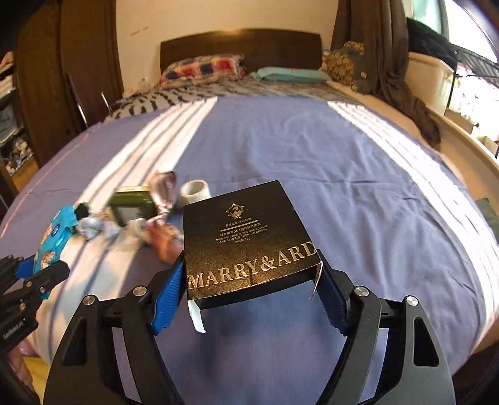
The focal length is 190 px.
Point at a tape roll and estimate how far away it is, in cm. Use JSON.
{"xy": [195, 190], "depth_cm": 22.2}
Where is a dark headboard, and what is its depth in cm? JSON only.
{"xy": [283, 48], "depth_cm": 124.1}
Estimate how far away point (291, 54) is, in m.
1.270
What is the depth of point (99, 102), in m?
1.162
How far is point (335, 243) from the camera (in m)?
0.176
